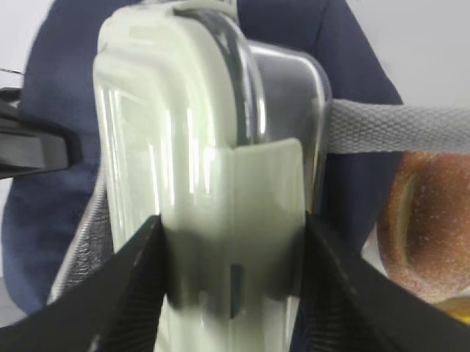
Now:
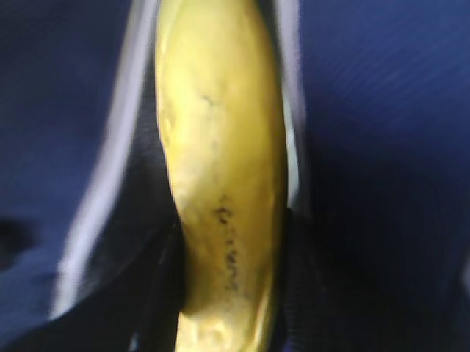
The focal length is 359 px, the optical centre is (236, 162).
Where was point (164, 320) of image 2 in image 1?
on the gripper
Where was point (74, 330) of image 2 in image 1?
on the gripper
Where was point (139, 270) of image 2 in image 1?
on the gripper
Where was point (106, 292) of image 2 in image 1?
on the gripper
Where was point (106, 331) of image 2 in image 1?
on the gripper
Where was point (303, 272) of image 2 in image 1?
on the gripper
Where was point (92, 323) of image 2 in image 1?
on the gripper
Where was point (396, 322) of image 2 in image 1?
on the gripper
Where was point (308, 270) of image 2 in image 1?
on the gripper
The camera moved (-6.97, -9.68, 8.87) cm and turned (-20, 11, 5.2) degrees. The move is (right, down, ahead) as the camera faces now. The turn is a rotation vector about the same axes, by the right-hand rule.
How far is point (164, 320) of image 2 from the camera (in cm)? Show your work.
Match in image 1: it moves with the camera, so can't triangulate
Depth by eye ≈ 8.9 cm
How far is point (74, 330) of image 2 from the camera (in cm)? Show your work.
Match in image 1: it moves with the camera, so can't triangulate
Depth by eye ≈ 6.1 cm
